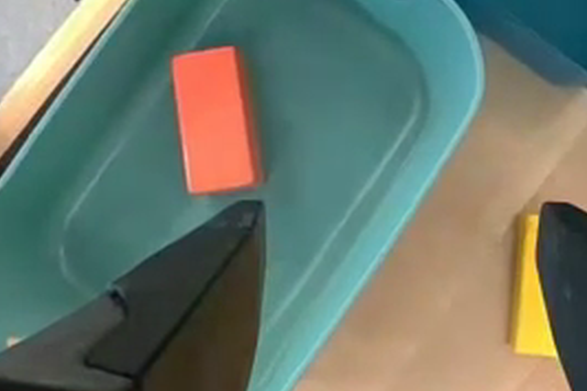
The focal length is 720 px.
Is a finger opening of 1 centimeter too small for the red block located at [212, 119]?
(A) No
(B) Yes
(B)
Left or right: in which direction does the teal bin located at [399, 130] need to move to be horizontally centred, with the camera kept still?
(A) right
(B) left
(B)
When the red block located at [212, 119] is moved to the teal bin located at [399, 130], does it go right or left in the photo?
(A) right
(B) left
(A)
